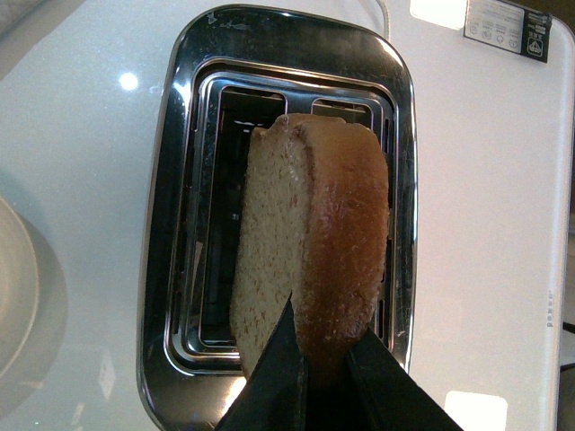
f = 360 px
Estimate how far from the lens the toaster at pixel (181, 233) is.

around 18.7 centimetres

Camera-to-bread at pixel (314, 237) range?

around 7.1 centimetres

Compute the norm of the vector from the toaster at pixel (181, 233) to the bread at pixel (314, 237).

around 13.1 centimetres

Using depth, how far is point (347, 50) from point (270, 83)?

around 5.3 centimetres

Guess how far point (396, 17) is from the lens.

around 45.8 centimetres

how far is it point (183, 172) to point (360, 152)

around 13.3 centimetres

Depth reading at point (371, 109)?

around 22.0 centimetres

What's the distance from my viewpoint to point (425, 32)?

around 46.5 centimetres

